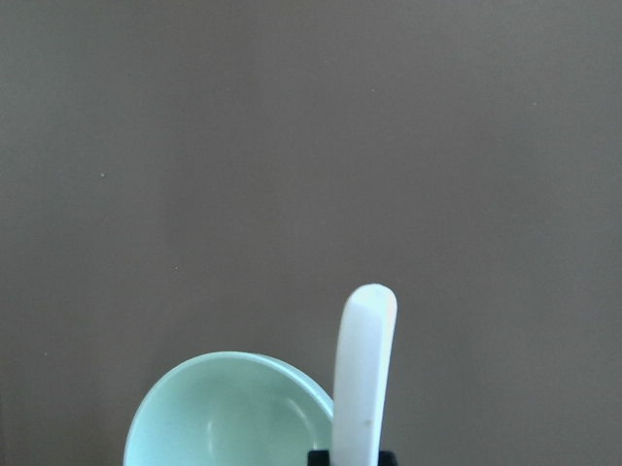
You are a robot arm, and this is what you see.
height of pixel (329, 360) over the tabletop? 0.0 cm
